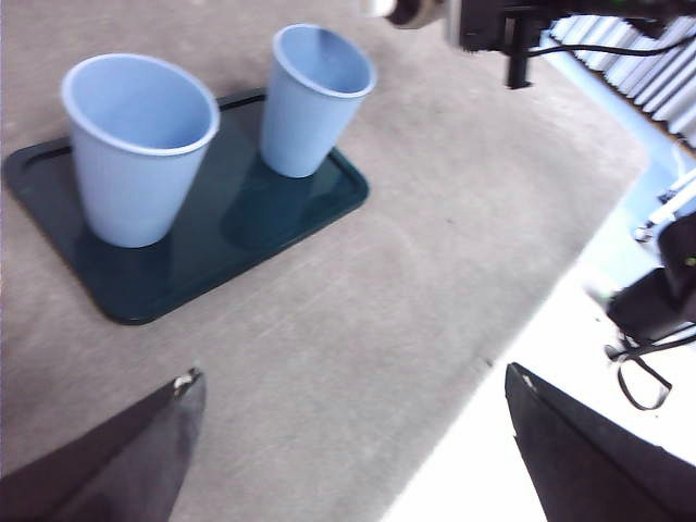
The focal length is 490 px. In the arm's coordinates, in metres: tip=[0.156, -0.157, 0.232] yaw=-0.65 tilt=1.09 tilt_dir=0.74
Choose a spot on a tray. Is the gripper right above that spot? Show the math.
Tray: pixel (218, 234)
Spot straight below the gripper: below the image
Offset right in the image ≈ -0.047 m
Offset up in the image ≈ 0.208 m
Image right, in the arm's axes = (cos(yaw), sin(yaw)) = (cos(-0.65), sin(-0.65)) = (0.796, -0.605)
Image up, in the arm's axes = (-sin(yaw), cos(yaw)) = (0.605, 0.796)
Move = offset right × image right + offset up × image up = -0.047 × (0.796, -0.605) + 0.208 × (0.605, 0.796) = (0.088, 0.194) m
Goal = tip + move = (0.156, -0.157) + (0.088, 0.194) = (0.244, 0.037) m
Distance to move = √(0.088² + 0.194²) = 0.213 m
Lined up (within 0.02 m)? 0.213 ≥ 0.02, so no
